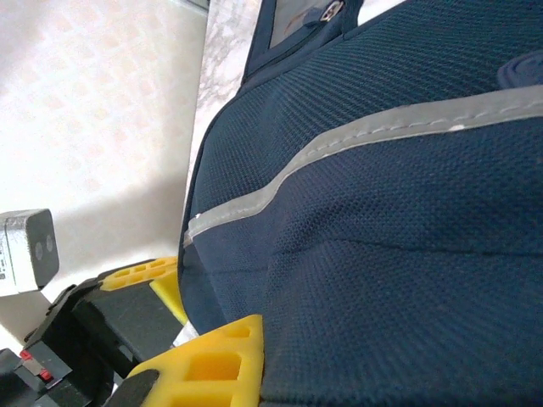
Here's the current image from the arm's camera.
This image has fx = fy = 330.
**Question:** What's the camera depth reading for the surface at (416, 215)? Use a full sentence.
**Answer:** Looking through the camera, the surface at (416, 215) is about 3 inches away.

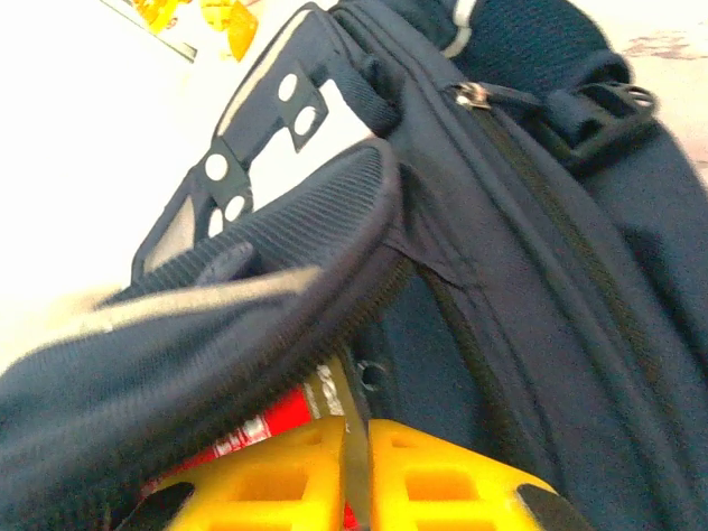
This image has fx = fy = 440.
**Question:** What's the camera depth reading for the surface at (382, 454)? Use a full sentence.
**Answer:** Looking through the camera, the surface at (382, 454) is about 3 inches away.

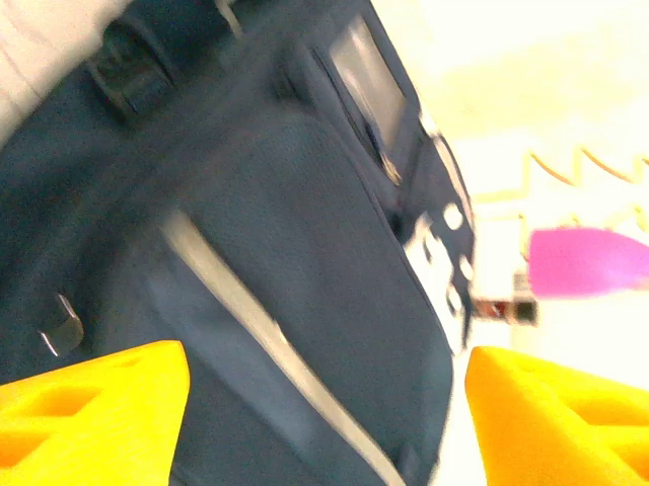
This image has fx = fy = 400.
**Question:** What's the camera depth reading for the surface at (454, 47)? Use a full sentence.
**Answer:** Looking through the camera, the surface at (454, 47) is about 19 inches away.

